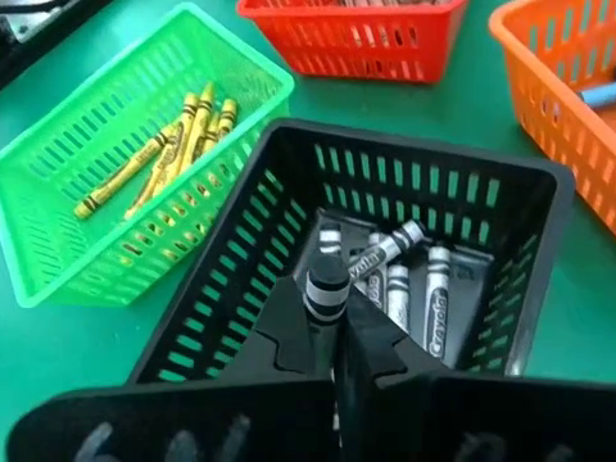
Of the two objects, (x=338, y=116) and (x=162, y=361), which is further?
(x=338, y=116)

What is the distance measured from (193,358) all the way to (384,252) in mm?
90

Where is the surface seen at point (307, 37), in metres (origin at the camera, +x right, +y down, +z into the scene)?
(-0.001, -0.102, 0.219)

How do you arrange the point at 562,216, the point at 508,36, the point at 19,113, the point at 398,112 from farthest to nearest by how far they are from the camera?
the point at 19,113 > the point at 398,112 > the point at 508,36 > the point at 562,216

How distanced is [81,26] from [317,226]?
342mm

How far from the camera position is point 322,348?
86mm

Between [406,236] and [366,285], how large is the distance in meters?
0.027

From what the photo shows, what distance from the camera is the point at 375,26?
0.196 metres

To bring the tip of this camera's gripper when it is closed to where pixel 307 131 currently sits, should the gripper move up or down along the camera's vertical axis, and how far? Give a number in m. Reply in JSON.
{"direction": "up", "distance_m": 0.059}

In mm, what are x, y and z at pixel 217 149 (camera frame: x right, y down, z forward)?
(-39, -35, 175)

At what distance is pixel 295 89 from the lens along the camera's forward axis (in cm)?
25.9

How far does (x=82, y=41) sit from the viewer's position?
0.368 metres

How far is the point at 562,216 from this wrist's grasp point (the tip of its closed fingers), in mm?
77

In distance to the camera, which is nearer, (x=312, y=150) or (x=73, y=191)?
(x=312, y=150)

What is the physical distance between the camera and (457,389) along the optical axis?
40mm

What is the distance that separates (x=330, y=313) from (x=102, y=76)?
214mm

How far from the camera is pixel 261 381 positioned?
0.036 meters

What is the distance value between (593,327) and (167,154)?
225 millimetres

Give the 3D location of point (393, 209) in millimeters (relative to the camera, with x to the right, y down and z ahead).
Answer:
(37, -9, 184)

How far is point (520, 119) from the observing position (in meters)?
0.192

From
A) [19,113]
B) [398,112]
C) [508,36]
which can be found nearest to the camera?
[508,36]

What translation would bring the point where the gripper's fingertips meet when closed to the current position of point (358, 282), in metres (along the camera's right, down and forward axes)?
(0.019, 0.004, 0.074)

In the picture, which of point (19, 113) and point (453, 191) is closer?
point (453, 191)

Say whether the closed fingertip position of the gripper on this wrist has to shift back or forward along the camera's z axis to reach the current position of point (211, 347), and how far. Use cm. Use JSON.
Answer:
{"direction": "forward", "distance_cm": 5.6}

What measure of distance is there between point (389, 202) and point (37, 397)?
209mm

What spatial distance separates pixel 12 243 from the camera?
0.186m

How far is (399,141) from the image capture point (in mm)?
155
